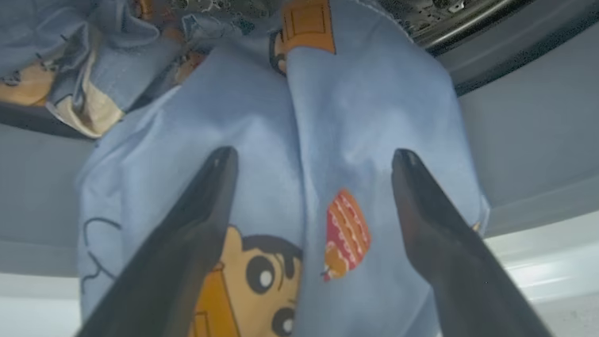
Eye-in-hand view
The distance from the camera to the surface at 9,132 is 17.6 cm.
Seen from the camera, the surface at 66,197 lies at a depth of 18.1 cm.
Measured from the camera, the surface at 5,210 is 17.0 cm away.
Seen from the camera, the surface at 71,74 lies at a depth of 16.9 cm.
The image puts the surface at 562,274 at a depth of 18.3 cm.
